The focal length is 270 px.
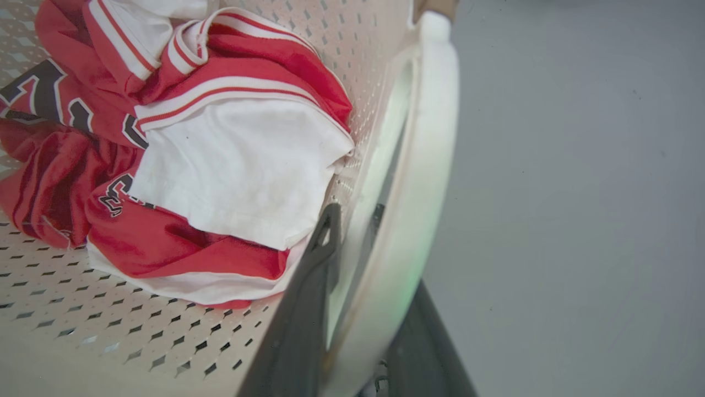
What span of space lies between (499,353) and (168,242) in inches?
15.55

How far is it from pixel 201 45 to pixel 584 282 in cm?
52.1

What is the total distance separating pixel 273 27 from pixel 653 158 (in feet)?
1.829

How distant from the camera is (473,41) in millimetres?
393

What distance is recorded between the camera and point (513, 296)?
35.6 cm

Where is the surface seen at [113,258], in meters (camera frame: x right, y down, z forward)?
(-0.171, 0.045, 0.191)

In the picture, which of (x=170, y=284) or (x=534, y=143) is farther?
(x=534, y=143)

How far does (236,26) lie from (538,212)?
16.87 inches

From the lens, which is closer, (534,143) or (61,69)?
(61,69)

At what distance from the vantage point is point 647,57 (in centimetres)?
39.3

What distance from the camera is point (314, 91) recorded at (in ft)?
0.696

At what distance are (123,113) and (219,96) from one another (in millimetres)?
85

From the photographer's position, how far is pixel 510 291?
357 millimetres

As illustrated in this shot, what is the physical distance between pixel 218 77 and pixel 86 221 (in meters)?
0.152

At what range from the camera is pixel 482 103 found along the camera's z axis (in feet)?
1.282

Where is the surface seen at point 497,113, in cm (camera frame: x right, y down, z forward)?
(21.4, -11.9, 39.1)

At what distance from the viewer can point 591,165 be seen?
39.0 centimetres

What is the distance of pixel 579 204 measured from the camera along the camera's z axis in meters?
0.386

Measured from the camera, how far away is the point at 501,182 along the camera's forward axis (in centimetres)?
38.6

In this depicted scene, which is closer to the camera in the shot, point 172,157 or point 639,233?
point 172,157

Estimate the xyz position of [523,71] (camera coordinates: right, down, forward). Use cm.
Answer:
(25.5, -18.2, 39.3)
